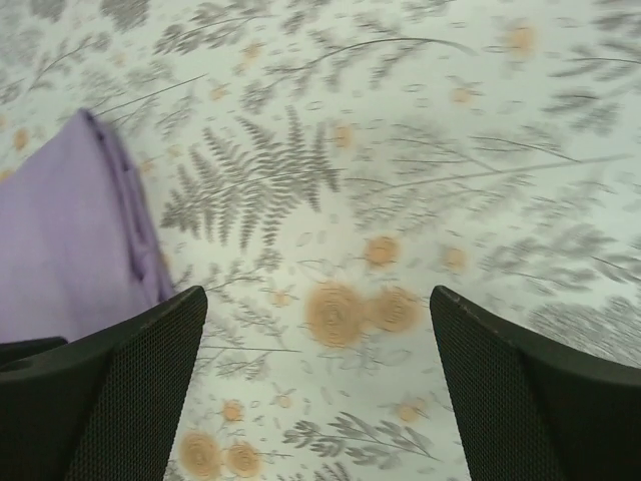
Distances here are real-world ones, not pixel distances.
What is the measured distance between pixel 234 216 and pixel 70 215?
142 mm

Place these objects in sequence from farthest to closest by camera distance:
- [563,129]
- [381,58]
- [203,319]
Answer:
[381,58]
[563,129]
[203,319]

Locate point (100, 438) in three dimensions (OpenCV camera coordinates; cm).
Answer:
(-4.5, 3.9, 7.9)

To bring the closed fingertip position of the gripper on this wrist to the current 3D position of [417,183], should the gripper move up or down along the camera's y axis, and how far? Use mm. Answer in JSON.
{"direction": "up", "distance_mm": 57}

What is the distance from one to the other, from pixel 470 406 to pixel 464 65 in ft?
0.659

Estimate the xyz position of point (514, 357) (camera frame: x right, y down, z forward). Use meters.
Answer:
(0.042, 0.024, 0.084)

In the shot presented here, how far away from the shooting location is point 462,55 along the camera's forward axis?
0.233 m

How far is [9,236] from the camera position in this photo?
1.161ft

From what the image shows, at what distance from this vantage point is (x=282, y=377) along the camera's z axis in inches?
11.31

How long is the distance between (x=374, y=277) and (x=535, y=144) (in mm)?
123

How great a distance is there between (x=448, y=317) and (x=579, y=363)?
5.3 cm

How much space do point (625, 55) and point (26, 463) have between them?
0.934 ft

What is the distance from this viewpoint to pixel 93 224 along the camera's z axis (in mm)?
309

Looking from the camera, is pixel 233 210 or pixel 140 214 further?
pixel 140 214

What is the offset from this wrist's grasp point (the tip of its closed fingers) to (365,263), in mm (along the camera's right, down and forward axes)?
(31, -7, 112)

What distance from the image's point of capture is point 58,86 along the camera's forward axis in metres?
0.362

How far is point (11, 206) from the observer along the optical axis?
0.350 m

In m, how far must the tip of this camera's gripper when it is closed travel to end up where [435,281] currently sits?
0.120

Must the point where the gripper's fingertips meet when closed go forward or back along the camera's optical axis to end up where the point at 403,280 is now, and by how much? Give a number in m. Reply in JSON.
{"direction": "forward", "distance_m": 0.103}

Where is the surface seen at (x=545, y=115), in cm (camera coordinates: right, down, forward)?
(12.6, -7.3, 21.9)

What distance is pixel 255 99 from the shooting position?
286mm

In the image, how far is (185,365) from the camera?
0.414 feet

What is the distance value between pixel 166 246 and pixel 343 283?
154 mm

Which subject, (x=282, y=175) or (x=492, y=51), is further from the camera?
(x=282, y=175)

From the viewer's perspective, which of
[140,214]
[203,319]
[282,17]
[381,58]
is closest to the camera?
[203,319]

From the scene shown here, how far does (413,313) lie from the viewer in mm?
251

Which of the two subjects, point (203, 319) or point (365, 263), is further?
point (365, 263)
